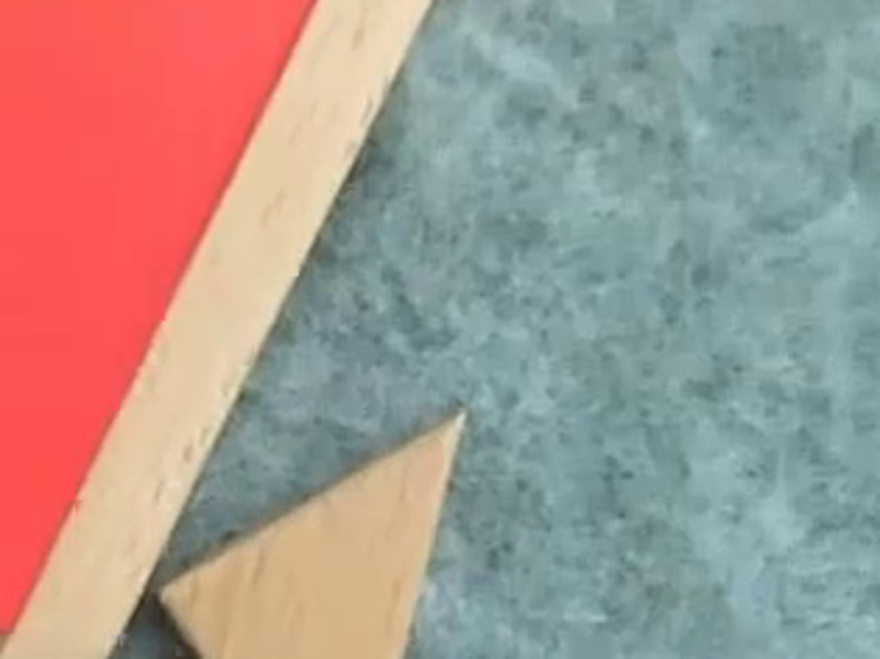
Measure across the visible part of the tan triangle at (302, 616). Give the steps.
Physical span ≈ 2.4 cm
Edges: (173, 583), (406, 643)
Span in pixels = √((406 - 173)² + (643 - 583)²) = 241 px
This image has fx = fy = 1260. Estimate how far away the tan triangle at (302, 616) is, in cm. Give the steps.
Depth = focal length · physical span / span in pixels = 1260 · 2.4 / 241 = 12.5 cm
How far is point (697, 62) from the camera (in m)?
0.123
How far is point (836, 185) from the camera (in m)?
0.125
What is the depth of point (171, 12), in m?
0.112
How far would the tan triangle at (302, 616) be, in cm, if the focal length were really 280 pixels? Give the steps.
Depth = focal length · physical span / span in pixels = 280 · 2.4 / 241 = 2.8 cm
